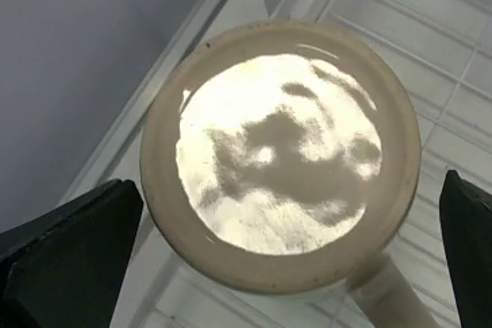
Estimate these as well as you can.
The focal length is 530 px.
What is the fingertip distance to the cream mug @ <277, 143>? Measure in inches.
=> I'd put it at 0.9 inches.
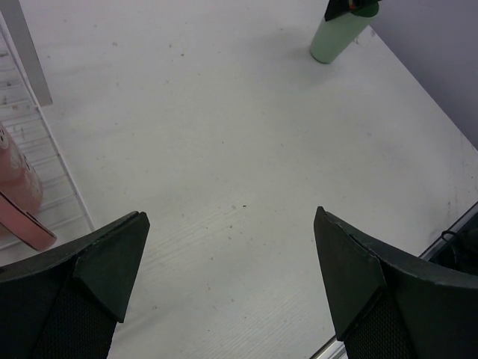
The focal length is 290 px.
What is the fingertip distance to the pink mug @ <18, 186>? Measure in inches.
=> I'd put it at 8.2 inches.
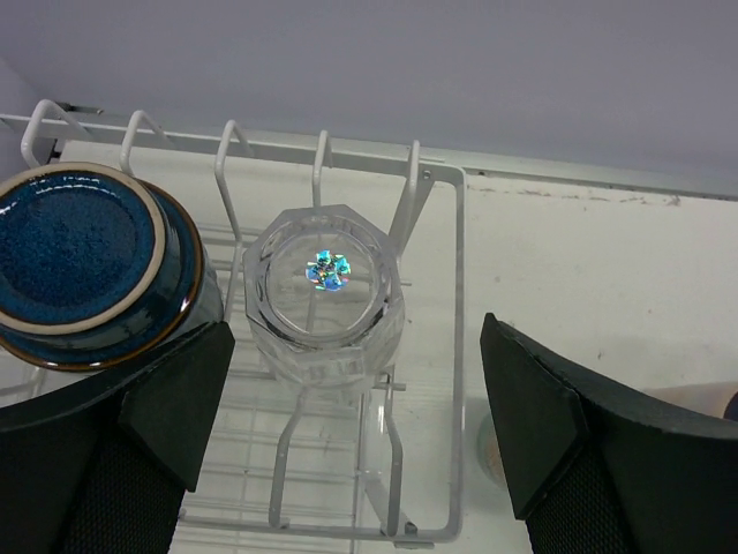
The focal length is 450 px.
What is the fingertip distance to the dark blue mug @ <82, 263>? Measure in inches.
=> I'd put it at 3.2 inches.
